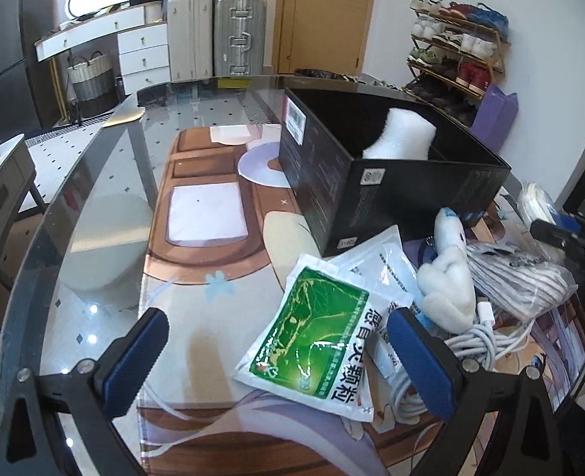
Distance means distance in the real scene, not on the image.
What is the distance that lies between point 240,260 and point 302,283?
4.6 cm

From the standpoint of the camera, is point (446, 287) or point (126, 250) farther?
point (126, 250)

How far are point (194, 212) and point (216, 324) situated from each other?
3.63 inches

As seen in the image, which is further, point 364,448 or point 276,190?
point 276,190

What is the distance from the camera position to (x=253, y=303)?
14.4cm

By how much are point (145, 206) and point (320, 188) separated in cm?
13.8

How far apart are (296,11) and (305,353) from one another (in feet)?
8.25

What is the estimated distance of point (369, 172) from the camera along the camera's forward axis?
0.12m

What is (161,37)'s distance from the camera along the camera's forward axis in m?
1.16

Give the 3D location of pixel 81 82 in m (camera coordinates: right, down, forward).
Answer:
(-1.434, -1.070, 1.099)

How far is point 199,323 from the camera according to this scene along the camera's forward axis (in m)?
0.13

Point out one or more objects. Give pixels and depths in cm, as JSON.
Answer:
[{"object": "green packet", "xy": [314, 341], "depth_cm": 11.8}]

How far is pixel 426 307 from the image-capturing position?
118 millimetres

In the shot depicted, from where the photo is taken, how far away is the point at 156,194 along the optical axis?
0.20 metres

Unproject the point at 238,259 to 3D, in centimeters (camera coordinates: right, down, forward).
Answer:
(-3.4, 1.4, 16.3)

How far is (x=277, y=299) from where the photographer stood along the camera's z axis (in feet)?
0.48

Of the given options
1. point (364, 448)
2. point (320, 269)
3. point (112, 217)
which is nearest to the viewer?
point (364, 448)

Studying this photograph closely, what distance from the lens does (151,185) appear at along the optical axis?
20.6cm
